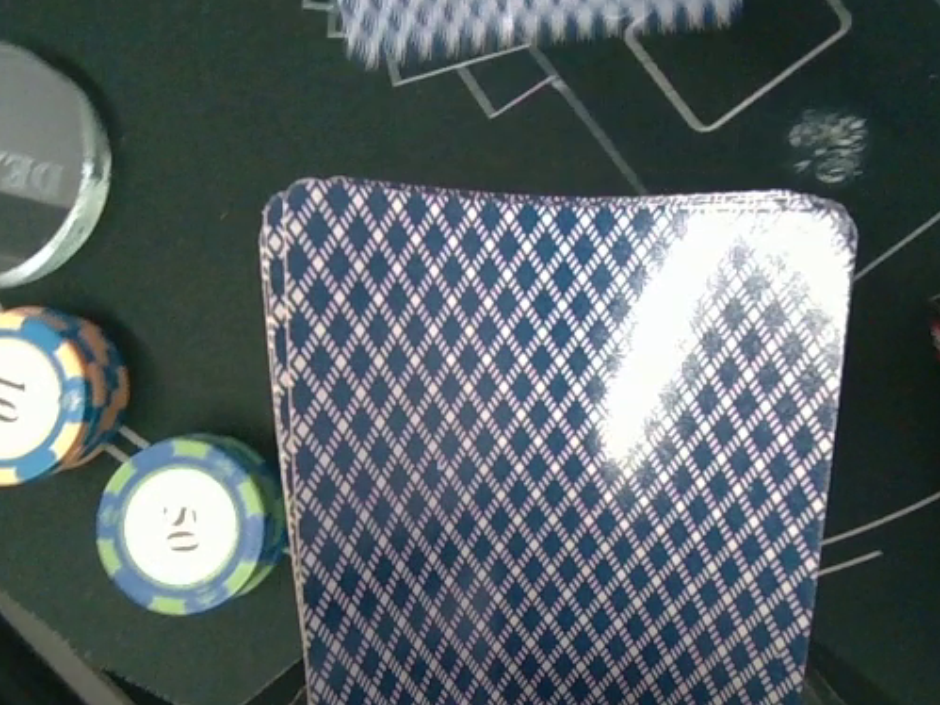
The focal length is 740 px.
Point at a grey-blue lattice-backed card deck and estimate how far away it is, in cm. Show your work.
Location: (558, 406)
Opposite edges: (291, 520), (820, 536)
Apparent size = √((820 - 291)² + (536 - 520)²) = 529 px
True size ≈ 5.3 cm
Distance from the camera = focal length · true size / apparent size = 740 · 5.3 / 529 = 7.4 cm
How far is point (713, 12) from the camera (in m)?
0.180
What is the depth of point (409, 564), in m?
0.075
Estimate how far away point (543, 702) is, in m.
0.080
